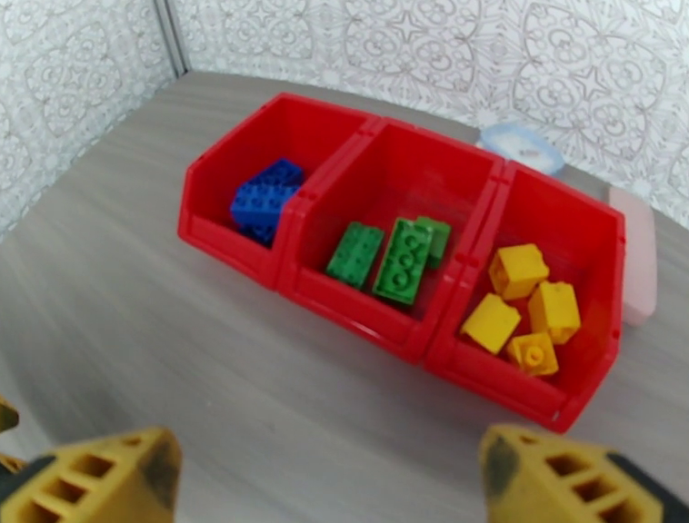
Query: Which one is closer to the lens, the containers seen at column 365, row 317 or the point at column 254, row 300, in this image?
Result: The containers seen at column 365, row 317 is closest.
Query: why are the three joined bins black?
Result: they're red, not black
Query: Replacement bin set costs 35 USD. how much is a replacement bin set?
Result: A replacement bin set costs 35 USD.
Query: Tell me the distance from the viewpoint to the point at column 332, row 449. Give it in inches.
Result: That's 9.5 inches.
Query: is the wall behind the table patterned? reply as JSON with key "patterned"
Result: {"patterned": true}
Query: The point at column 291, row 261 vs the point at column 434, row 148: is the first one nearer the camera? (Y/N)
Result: Y
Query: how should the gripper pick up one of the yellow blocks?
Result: from above, gripping opposite sides
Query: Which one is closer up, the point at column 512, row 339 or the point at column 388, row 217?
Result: The point at column 512, row 339 is in front.
